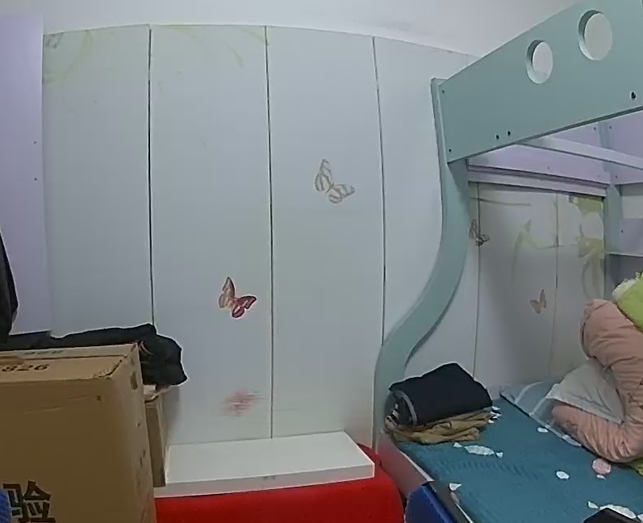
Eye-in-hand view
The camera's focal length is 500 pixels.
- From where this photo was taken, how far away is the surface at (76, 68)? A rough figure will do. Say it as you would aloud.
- one hundred fifty-one centimetres
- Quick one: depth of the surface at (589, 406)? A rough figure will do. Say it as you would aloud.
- one hundred forty-seven centimetres
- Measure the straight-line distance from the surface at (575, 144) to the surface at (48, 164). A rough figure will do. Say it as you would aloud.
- one hundred seventy-eight centimetres
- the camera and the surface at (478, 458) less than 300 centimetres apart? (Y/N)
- Y
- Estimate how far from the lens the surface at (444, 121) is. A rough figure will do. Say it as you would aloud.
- one hundred eighty centimetres
